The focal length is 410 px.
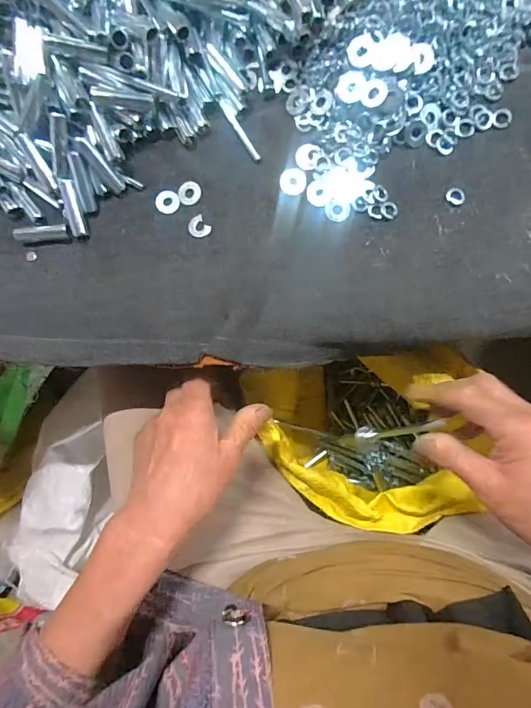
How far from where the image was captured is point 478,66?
11.86 inches

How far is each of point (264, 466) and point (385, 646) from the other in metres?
0.210

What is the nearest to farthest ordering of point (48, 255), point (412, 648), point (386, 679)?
point (386, 679) → point (412, 648) → point (48, 255)

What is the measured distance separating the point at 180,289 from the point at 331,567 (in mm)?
233

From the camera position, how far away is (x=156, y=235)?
325 mm

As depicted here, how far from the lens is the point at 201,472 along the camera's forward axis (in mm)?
293

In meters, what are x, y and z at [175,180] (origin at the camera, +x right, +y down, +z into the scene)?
(-0.073, -0.141, 0.330)

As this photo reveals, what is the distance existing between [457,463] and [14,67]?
431 mm

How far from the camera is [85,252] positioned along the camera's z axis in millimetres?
330

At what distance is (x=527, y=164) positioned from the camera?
29.7 centimetres

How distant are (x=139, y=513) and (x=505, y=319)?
0.957 ft

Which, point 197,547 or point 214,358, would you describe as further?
point 197,547

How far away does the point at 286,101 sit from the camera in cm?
31.9

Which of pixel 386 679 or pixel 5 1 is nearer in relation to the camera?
pixel 386 679

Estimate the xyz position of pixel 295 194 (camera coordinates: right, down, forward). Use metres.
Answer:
(0.023, -0.123, 0.314)

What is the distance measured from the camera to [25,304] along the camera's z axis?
0.320 metres

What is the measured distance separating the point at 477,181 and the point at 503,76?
8.2 centimetres

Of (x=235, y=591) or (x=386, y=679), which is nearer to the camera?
(x=386, y=679)

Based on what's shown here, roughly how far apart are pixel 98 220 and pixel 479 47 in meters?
0.319

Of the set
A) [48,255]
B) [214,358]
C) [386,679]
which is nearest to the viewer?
[386,679]

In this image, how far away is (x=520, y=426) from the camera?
0.260 m

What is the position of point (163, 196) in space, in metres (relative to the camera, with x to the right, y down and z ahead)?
(-0.082, -0.128, 0.329)

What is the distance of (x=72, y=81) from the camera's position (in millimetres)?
304
